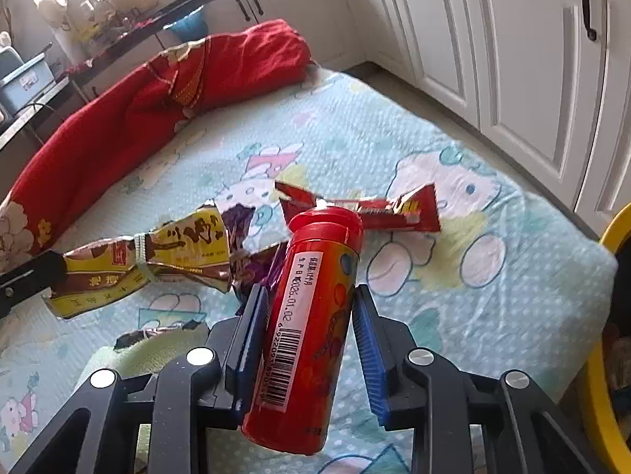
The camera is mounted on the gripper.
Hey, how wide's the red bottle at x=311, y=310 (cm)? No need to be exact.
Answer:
3 cm
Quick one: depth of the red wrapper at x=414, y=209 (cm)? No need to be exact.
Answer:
19 cm
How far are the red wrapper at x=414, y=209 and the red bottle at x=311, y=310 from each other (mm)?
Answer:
113 mm
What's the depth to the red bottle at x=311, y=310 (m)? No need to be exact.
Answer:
0.10 m
